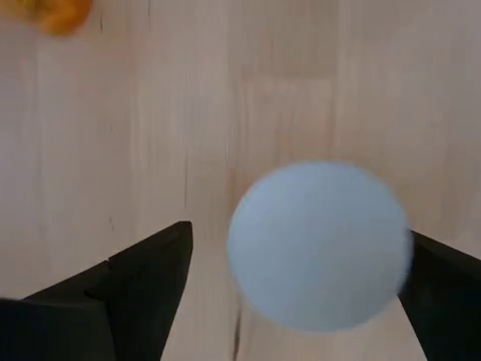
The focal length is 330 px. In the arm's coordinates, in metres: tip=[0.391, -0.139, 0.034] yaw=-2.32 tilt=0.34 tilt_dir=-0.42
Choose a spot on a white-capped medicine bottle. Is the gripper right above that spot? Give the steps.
White-capped medicine bottle: at (318, 246)
Where the gripper would land: (289, 240)
Gap right in the image ≈ 0.007 m
Gap up in the image ≈ 0.004 m
Image right, in the arm's axes = (cos(yaw), sin(yaw)) = (cos(-2.32), sin(-2.32)) = (-0.681, -0.732)
Image up, in the arm's axes = (-sin(yaw), cos(yaw)) = (0.732, -0.681)
Move = gap right × image right + gap up × image up = 0.007 × (-0.681, -0.732) + 0.004 × (0.732, -0.681) = (-0.002, -0.008) m
Target = tip + move = (0.391, -0.139) + (-0.002, -0.008) = (0.389, -0.147) m
Distance to move = √((-0.002)² + (-0.008)²) = 0.008 m
Lined up (within 0.02 m)? 0.008 < 0.02, so yes
